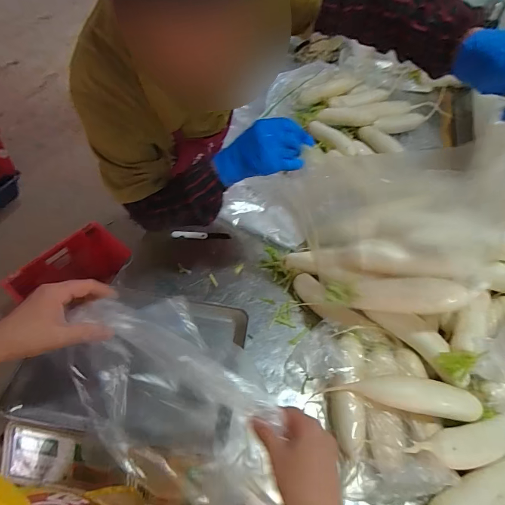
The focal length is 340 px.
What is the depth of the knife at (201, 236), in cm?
88.8
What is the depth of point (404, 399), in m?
0.557
